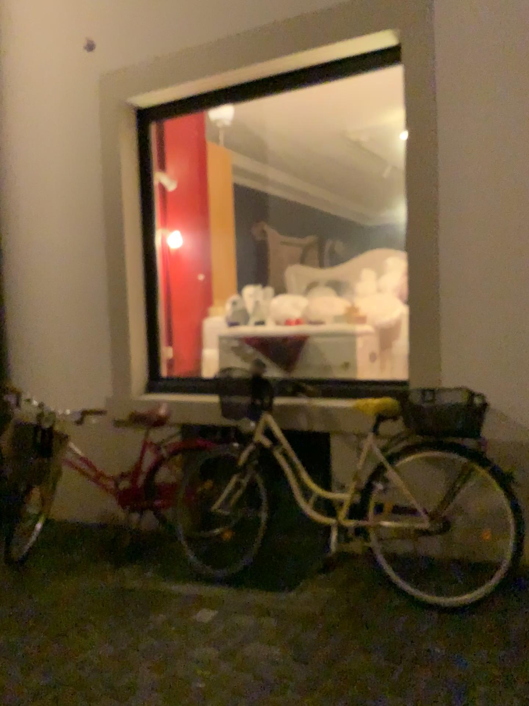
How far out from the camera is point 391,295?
11.1 feet

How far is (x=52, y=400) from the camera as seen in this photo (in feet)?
14.2

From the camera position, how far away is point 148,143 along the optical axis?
4.05 m

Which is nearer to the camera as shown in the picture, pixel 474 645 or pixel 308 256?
pixel 474 645

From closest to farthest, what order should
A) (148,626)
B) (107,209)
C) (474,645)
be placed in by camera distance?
(474,645) < (148,626) < (107,209)

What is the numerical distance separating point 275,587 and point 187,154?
127 inches

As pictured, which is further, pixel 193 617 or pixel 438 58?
pixel 438 58

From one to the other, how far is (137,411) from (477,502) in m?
2.11

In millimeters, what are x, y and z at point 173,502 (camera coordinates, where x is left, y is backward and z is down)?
(541, -3590, 943)

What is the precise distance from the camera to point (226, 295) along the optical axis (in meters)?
4.28

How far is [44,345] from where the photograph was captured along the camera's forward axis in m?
4.32

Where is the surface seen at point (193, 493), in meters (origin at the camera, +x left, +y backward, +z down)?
(0.42, -3.55, 0.88)

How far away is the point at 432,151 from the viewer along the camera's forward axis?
2.96m

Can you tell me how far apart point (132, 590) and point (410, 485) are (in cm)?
151

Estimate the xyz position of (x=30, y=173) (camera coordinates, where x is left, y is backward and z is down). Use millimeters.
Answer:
(1674, -4281, -1231)

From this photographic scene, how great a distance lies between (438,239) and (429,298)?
0.29m

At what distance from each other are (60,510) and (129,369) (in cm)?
113

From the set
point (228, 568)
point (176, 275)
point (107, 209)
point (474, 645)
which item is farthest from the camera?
point (176, 275)

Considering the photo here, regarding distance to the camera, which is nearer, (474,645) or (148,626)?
(474,645)

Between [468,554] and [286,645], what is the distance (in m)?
0.98

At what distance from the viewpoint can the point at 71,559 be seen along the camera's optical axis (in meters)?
3.49

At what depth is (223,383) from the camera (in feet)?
10.9

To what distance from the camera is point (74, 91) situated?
4047mm
